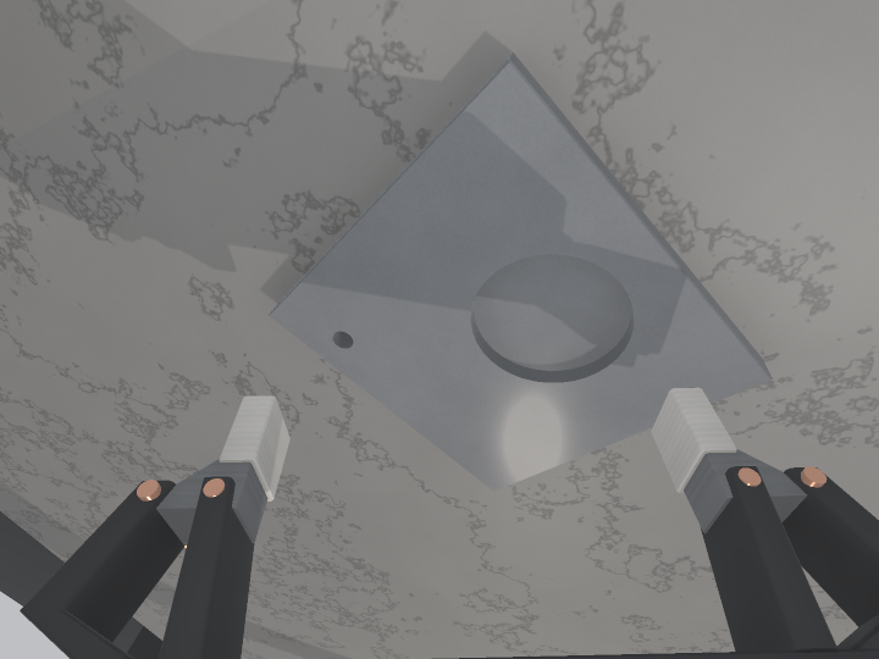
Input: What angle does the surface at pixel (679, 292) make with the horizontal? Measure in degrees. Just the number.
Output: 0
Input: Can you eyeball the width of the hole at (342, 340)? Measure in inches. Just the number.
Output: 0.3
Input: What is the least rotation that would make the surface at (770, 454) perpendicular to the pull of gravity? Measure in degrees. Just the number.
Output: 0
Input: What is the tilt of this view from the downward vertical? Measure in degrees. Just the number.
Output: 39
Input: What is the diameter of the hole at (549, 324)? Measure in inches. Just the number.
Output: 2.0
